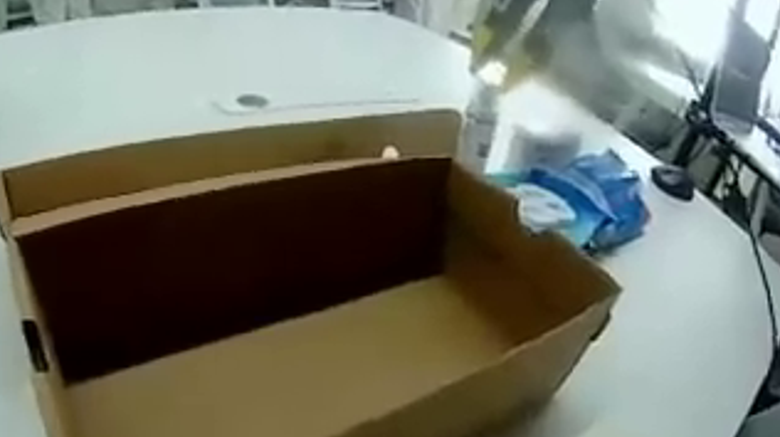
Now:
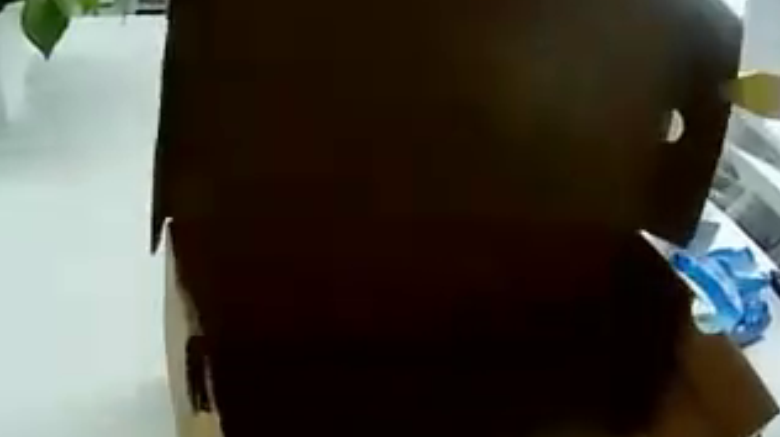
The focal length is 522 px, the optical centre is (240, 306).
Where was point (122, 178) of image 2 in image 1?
out of view
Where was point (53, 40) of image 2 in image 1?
out of view
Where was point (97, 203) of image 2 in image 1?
out of view
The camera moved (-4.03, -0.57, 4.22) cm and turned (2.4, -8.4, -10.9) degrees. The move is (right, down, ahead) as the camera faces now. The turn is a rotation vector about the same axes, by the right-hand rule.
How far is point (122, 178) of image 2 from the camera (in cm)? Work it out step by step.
Same point in image 1: out of view, so can't triangulate
Estimated depth: about 40.2 cm
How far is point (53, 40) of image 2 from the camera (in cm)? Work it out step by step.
Same point in image 1: out of view, so can't triangulate
Estimated depth: about 36.8 cm
